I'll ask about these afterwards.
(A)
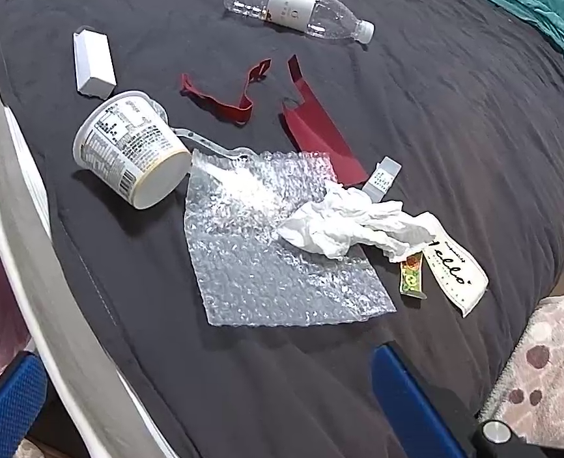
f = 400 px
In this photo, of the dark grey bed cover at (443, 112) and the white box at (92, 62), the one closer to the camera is the white box.
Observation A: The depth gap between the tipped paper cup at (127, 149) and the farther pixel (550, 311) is 11.1 centimetres.
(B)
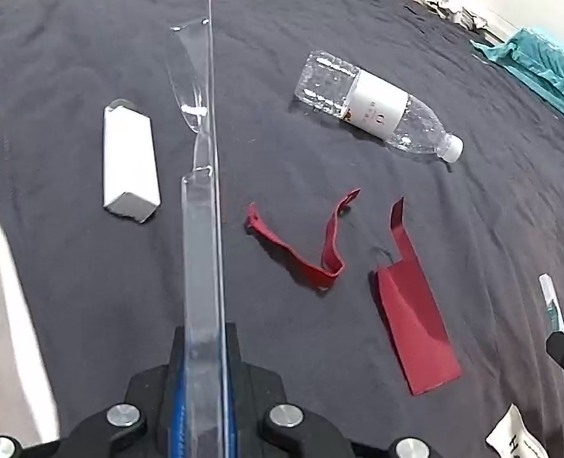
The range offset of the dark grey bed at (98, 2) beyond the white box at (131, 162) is 23.6 centimetres.
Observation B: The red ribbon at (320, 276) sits 26.7 centimetres from the camera.
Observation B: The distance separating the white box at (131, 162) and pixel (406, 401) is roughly 25.3 centimetres.
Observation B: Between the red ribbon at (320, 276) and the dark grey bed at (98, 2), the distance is 55.1 centimetres.
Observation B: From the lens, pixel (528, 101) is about 100.4 centimetres away.
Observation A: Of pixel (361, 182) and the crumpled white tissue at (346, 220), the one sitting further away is pixel (361, 182).
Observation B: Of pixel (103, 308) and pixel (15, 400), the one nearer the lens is pixel (15, 400).
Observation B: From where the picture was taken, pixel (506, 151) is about 61.4 centimetres away.
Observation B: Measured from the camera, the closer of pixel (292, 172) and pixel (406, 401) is pixel (406, 401).
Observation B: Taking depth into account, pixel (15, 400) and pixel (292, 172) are 27.9 centimetres apart.
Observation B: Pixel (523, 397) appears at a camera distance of 27.1 centimetres.
